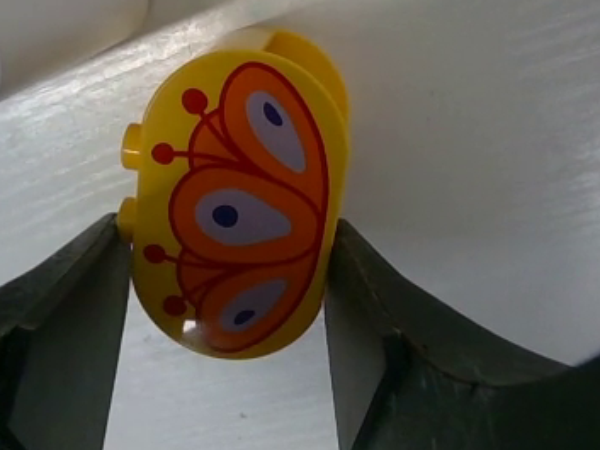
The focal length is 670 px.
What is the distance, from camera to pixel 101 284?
0.119 metres

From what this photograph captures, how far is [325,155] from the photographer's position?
119 millimetres

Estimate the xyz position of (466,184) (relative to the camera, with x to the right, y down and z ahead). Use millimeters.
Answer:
(37, -9, 151)

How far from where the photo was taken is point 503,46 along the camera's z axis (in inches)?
5.45

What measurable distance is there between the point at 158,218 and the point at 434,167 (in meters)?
0.063

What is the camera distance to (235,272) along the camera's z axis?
0.422 ft

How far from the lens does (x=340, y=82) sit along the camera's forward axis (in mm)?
142

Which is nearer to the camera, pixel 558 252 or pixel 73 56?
pixel 73 56

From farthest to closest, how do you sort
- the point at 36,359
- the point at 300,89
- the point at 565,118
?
the point at 565,118
the point at 300,89
the point at 36,359

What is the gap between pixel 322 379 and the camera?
175 mm

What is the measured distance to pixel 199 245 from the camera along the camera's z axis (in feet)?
0.417

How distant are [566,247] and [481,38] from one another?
0.169 ft

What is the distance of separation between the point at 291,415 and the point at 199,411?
0.081 ft

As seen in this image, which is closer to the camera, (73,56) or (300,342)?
(73,56)

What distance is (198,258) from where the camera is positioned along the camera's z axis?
128 mm

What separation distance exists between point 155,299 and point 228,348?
0.018 meters

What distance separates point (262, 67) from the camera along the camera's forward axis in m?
0.114

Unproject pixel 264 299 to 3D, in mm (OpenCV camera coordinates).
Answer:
(-7, 14, 131)

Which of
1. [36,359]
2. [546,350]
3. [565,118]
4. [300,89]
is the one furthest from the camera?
[546,350]

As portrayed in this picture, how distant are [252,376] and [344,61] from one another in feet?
0.276

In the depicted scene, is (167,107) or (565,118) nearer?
(167,107)

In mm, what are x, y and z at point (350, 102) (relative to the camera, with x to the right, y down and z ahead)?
(11, -27, 146)

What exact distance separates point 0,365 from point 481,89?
4.27 inches
